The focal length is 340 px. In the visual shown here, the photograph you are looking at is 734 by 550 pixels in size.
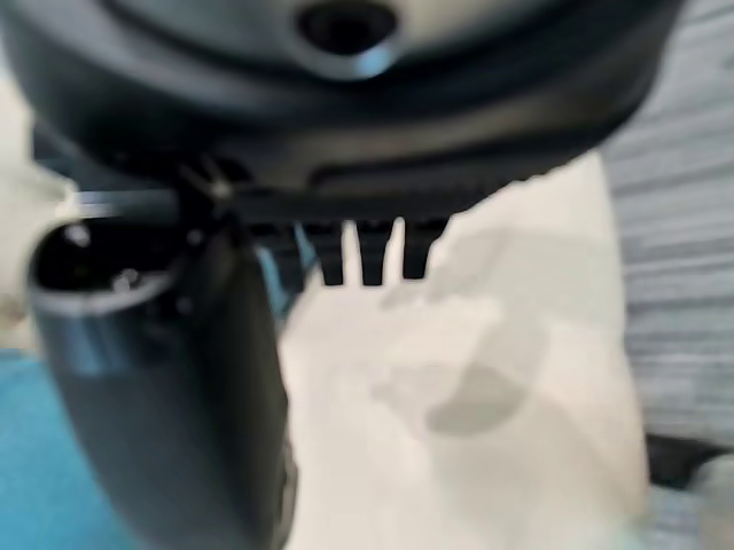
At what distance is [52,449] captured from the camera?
10.33 inches

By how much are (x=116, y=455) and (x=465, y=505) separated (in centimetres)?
20.0

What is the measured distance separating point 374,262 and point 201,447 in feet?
0.275

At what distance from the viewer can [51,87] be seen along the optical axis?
0.045 meters

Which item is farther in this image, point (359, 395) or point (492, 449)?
point (359, 395)

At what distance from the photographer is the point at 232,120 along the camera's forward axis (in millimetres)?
47

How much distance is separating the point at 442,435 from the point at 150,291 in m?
0.211

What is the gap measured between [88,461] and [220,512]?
29 millimetres

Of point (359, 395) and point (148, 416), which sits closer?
point (148, 416)

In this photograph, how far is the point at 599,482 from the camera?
179 millimetres

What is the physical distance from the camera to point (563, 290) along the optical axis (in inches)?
8.36

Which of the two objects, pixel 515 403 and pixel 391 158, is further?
pixel 515 403

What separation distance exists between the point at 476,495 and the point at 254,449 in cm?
17.5

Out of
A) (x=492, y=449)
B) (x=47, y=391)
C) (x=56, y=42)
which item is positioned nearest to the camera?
(x=56, y=42)

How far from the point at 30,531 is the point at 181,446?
30.5 cm

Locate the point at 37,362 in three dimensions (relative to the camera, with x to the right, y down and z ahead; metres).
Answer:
(-0.294, 0.068, 0.307)

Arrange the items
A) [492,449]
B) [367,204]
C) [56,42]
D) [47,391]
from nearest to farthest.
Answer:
1. [56,42]
2. [367,204]
3. [492,449]
4. [47,391]

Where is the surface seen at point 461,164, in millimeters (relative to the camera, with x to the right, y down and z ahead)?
(16, -20, 57)

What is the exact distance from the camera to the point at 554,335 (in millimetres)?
207

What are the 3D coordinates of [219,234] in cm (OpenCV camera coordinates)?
(-2.7, -1.0, 6.5)

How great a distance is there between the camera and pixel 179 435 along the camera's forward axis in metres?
0.064

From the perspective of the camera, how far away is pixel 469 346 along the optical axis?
23.0cm

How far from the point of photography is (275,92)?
0.045m
